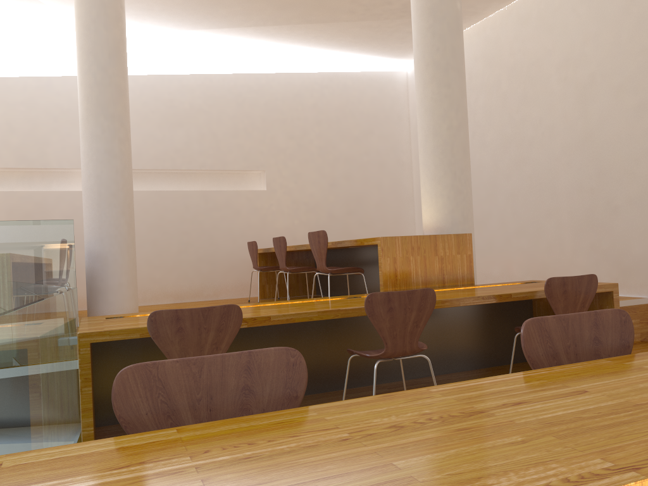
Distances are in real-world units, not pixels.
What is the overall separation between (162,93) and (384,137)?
3.09m

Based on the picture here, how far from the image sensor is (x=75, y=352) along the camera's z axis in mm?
2905

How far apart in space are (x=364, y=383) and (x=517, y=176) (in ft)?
11.6

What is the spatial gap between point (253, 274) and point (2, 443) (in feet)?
19.2

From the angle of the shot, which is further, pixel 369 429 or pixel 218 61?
pixel 218 61

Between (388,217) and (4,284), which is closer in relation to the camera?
(4,284)

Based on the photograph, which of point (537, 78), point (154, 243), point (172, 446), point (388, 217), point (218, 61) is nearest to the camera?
point (172, 446)

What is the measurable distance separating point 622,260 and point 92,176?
4.72 meters

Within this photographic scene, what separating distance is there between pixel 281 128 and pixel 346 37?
55.7 inches

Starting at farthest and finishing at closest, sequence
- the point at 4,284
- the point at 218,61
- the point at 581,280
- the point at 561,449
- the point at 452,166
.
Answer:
the point at 218,61 > the point at 452,166 > the point at 581,280 > the point at 4,284 > the point at 561,449

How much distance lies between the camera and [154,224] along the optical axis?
6.80 metres

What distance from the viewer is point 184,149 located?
22.9 ft

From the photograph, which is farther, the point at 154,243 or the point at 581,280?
the point at 154,243

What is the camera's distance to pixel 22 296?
298 cm

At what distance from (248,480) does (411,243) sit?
331cm

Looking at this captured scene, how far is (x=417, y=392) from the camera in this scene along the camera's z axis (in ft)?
3.67

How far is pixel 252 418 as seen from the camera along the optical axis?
99cm

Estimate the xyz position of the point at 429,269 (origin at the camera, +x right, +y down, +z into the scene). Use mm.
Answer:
(753, 191, 3984)

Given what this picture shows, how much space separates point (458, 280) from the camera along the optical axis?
4.07 metres

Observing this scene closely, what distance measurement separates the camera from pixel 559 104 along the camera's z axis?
559 centimetres

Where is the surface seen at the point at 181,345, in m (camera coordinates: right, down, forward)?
(-0.58, 0.42, 2.29)

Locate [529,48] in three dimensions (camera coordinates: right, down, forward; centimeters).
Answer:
(218, -206, 594)

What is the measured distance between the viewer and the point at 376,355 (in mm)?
2663
